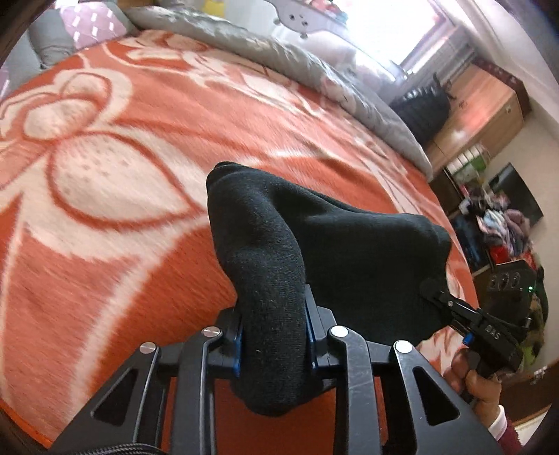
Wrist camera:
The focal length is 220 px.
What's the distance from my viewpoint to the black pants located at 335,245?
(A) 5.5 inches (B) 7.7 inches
(A)
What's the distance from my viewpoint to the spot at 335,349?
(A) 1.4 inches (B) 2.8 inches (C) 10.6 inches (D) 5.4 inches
(B)
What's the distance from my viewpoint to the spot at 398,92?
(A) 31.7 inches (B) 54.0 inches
(B)
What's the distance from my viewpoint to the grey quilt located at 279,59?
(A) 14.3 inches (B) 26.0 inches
(B)
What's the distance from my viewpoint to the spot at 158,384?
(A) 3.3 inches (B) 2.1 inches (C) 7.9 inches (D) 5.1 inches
(B)
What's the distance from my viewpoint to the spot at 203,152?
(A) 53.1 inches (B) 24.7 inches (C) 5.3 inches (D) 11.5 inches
(D)
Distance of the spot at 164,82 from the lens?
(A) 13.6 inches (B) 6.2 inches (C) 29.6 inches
(A)
